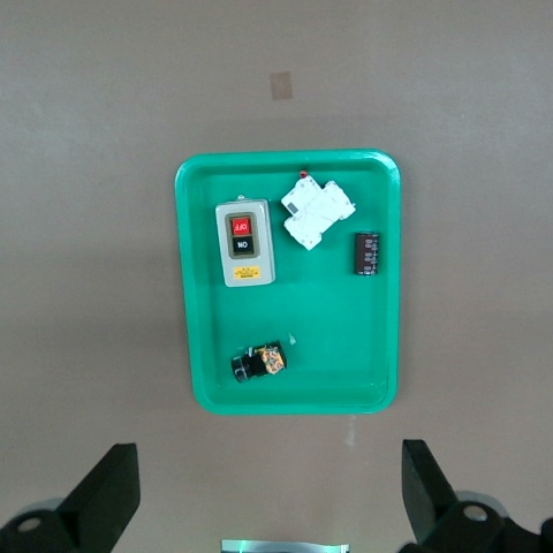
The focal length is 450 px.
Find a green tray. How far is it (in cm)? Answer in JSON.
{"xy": [339, 313], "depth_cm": 58.1}
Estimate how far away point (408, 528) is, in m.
0.66
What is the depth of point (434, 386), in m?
0.60
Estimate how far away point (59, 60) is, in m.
0.52
